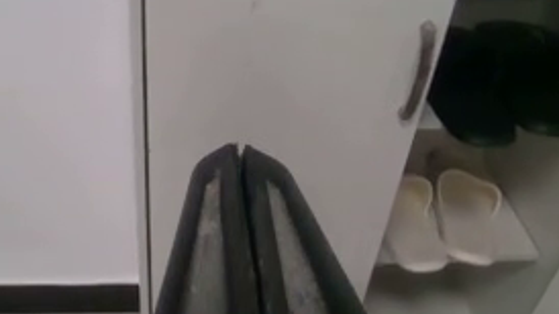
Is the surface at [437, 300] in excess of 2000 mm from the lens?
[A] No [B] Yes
A

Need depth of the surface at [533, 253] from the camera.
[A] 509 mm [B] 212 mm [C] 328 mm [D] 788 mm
D

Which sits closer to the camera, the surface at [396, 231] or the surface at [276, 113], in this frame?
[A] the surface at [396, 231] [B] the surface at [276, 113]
B

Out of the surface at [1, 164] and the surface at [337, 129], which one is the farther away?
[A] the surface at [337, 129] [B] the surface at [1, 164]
B

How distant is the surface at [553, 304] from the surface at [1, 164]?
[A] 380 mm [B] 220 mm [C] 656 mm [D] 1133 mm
C

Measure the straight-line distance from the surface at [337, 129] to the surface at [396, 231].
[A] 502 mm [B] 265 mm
B

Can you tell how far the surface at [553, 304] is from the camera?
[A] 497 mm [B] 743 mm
B

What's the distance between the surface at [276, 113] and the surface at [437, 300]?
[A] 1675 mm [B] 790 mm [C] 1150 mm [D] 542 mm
D

